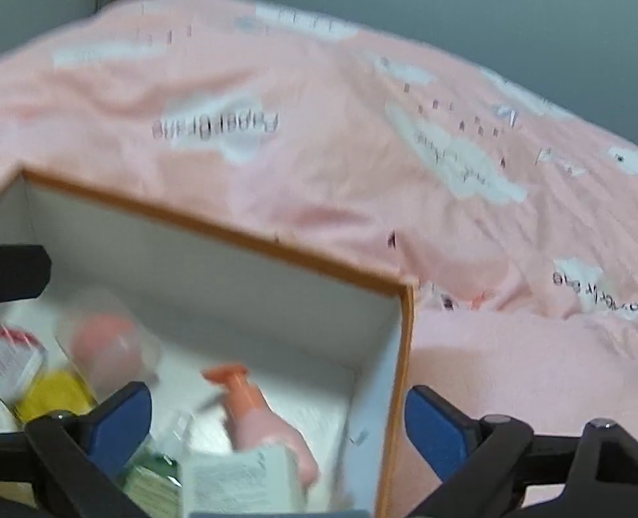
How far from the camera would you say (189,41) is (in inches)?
29.20

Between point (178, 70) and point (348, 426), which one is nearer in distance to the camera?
point (348, 426)

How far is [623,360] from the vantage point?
32.3cm

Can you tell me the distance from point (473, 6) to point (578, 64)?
0.52 m

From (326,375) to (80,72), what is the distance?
0.57 m

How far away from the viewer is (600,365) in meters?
0.31

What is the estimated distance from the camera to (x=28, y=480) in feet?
0.24

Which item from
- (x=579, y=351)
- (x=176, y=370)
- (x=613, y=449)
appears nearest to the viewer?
(x=613, y=449)

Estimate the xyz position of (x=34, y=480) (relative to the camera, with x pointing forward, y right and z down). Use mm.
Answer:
(74, -53, 42)

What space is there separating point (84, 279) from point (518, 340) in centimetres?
36.0

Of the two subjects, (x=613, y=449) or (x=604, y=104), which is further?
(x=604, y=104)

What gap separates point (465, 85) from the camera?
982 millimetres

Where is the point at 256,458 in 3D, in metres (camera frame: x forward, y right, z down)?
(0.263, -0.035, 0.115)

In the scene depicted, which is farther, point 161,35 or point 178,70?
point 161,35

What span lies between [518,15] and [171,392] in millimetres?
2009

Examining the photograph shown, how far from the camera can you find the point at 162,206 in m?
0.32

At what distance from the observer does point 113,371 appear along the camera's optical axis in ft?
1.00

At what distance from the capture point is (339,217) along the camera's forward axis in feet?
1.68

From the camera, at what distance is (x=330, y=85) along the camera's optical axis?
0.63m

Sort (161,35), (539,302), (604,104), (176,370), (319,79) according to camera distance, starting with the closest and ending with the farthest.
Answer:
1. (176,370)
2. (539,302)
3. (319,79)
4. (161,35)
5. (604,104)

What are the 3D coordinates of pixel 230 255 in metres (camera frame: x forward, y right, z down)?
(0.336, -0.061, -0.003)

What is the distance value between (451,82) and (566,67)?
3.990 ft

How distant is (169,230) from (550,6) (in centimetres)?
199.6
